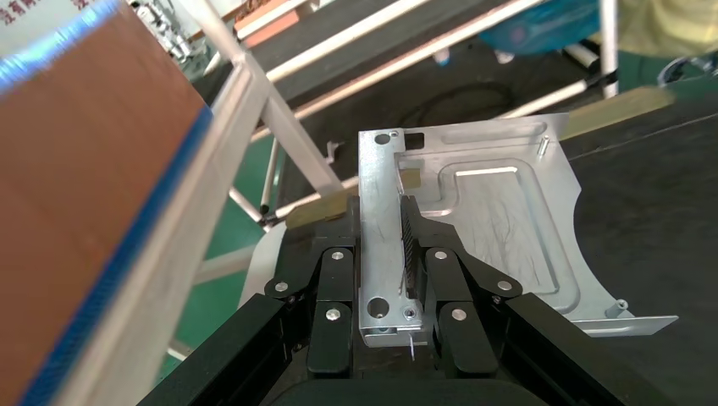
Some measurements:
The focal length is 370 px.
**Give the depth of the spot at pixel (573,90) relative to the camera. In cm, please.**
94.5cm.

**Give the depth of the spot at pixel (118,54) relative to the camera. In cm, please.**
20.4cm.

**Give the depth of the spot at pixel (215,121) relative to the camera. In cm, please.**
31.1cm.

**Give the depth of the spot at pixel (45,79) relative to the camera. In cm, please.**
15.8cm.

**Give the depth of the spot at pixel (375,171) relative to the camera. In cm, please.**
18.6cm.

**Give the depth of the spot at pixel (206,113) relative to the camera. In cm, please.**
28.8cm.

